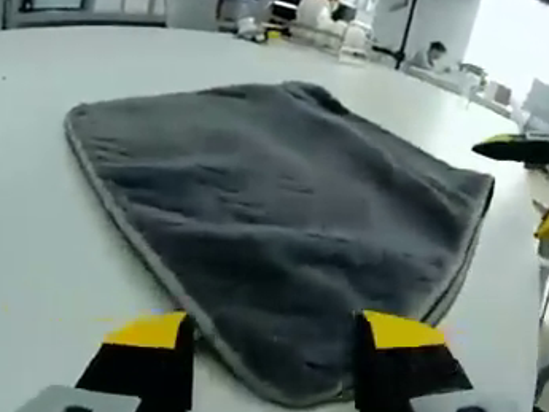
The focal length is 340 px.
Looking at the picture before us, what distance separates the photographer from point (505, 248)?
0.866ft

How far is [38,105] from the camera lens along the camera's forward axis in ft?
0.92

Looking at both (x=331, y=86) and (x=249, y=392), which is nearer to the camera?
(x=249, y=392)

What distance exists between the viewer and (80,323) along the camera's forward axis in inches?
4.79

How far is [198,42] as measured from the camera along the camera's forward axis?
89.4 cm

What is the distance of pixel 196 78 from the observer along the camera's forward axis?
0.49 m

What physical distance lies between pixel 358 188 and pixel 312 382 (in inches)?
7.23

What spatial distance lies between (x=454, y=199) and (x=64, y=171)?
0.34 meters

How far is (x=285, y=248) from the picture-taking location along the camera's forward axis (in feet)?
0.62

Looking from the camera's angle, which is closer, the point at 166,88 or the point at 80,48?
the point at 166,88

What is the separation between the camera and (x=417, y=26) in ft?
15.36

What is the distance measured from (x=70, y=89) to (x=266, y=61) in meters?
0.56

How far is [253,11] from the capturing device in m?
2.85

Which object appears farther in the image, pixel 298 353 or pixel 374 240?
pixel 374 240

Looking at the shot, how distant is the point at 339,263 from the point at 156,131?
19.5 cm

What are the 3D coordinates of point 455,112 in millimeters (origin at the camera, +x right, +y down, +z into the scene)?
(583, -286, 937)

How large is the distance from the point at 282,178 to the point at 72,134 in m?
0.18

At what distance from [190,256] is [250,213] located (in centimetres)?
5.7

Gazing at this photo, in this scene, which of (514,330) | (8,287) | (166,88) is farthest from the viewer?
(166,88)

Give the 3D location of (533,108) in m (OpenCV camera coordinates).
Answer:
(2.395, -0.813, 2.326)

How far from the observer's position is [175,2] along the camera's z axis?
1.53 meters

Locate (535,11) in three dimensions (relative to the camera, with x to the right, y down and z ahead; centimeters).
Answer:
(401.6, -278.9, 330.7)

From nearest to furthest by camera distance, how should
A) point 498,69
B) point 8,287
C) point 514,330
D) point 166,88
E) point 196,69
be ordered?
point 8,287 < point 514,330 < point 166,88 < point 196,69 < point 498,69
